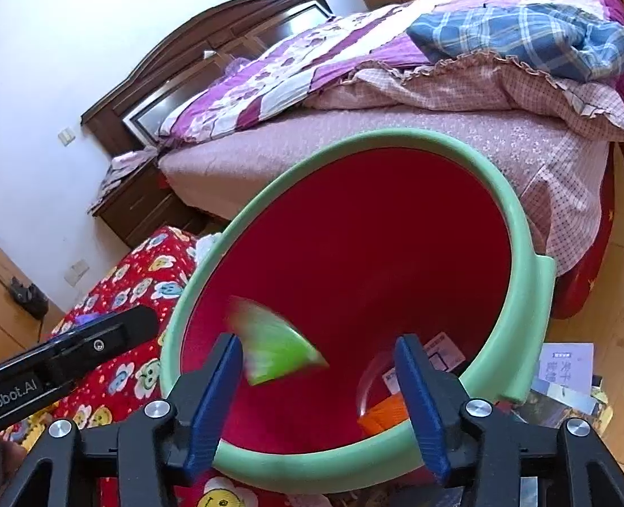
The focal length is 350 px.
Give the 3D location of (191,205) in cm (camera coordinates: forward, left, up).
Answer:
(171.7, 61.9, 24.7)

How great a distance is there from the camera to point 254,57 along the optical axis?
2094 mm

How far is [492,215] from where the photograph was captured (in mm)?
188

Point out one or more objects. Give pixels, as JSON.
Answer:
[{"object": "green wrapper", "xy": [276, 353]}]

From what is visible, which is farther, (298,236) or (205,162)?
(205,162)

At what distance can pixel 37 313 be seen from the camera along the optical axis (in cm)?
138.8

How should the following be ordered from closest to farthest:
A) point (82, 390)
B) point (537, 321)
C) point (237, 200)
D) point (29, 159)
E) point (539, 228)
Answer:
point (537, 321)
point (82, 390)
point (539, 228)
point (237, 200)
point (29, 159)

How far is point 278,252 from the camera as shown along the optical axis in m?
0.313

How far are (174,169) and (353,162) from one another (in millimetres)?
1442

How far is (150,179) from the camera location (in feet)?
5.624

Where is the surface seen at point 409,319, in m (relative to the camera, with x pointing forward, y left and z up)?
(0.378, -0.109, -0.075)

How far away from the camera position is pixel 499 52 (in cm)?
36.2

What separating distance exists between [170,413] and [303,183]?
0.242 metres

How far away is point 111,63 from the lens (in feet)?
5.486

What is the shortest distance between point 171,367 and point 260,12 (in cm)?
268.5

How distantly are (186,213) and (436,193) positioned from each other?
1812 millimetres

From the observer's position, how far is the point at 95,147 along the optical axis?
1759mm

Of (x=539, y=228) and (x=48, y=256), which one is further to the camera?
(x=48, y=256)
